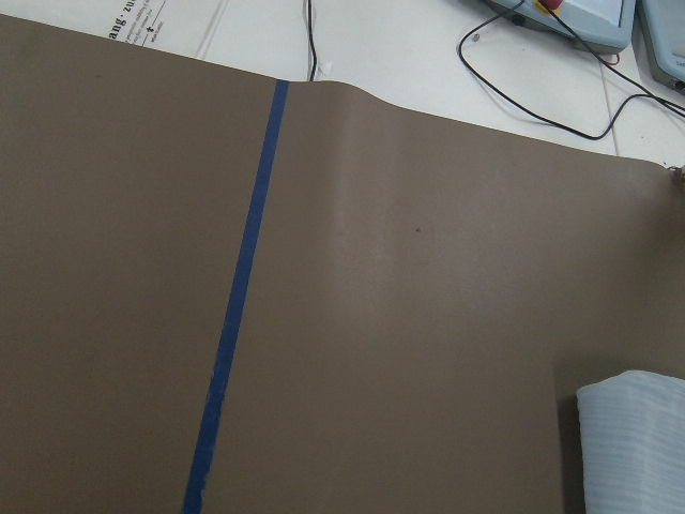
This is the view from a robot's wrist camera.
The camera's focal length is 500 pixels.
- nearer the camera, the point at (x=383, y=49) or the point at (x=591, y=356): the point at (x=591, y=356)
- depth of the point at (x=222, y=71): 399 mm
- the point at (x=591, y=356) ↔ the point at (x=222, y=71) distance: 355 mm
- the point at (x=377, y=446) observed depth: 299 mm
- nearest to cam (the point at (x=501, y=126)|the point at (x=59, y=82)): the point at (x=59, y=82)
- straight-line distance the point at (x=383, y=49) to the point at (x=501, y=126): 169 mm
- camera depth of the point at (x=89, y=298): 301 mm
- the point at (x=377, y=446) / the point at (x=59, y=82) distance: 337 mm
